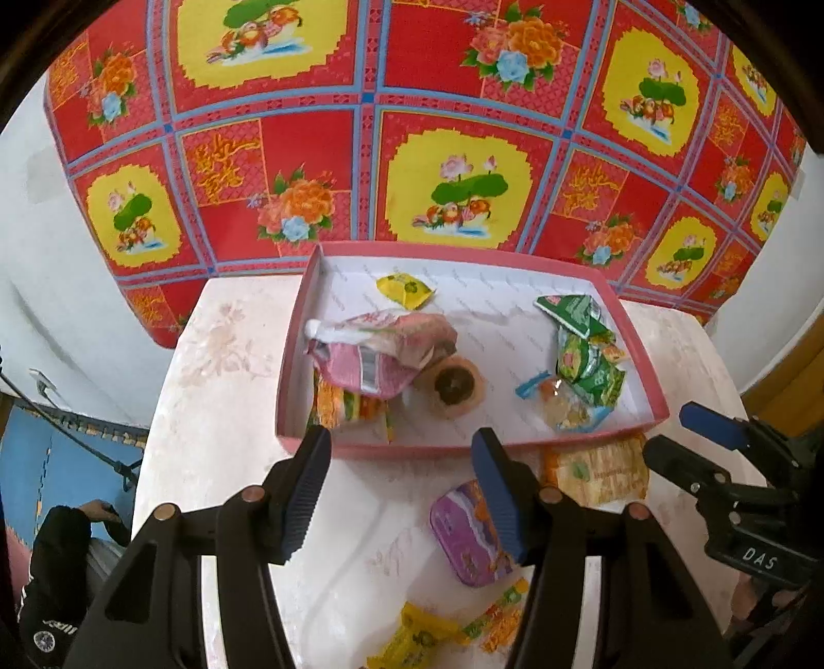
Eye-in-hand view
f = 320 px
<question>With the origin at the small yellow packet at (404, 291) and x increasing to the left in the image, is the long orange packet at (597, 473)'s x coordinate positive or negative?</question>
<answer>negative</answer>
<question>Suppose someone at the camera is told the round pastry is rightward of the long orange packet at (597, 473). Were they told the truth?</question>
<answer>no</answer>
